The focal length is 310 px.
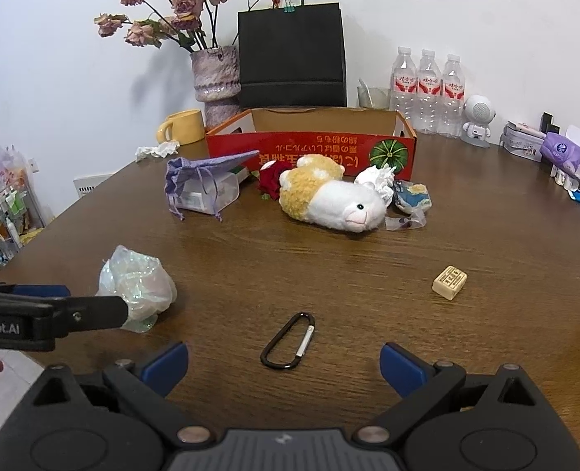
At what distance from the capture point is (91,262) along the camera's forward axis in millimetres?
332

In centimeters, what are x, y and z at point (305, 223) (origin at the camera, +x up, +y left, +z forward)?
(1.4, -1.8, 35.9)

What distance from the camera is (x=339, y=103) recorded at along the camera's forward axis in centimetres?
67.9

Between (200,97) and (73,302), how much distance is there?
752 millimetres

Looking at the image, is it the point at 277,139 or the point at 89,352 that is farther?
the point at 277,139

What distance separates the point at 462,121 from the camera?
2.236ft

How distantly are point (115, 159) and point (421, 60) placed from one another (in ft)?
3.741

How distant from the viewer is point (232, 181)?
0.407 meters

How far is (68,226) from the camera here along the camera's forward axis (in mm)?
431

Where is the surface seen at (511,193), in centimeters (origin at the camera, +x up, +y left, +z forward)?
(8.5, -38.3, 42.6)

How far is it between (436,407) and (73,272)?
1.330ft

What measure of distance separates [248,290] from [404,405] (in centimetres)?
21.9

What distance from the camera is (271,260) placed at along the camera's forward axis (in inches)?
12.02

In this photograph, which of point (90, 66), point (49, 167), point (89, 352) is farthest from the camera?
point (49, 167)

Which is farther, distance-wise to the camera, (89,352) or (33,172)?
(33,172)

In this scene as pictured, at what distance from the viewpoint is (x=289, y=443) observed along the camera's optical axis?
49 mm

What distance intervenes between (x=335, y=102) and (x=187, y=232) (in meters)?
0.505

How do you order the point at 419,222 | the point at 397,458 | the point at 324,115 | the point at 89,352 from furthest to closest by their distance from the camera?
the point at 324,115
the point at 419,222
the point at 89,352
the point at 397,458

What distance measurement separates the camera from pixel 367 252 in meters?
0.307

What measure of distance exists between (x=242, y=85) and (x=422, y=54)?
1.529ft

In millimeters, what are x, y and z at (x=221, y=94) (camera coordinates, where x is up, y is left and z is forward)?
(376, 175, 734)

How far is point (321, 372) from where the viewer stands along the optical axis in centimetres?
19.7

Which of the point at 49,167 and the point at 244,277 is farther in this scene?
the point at 49,167
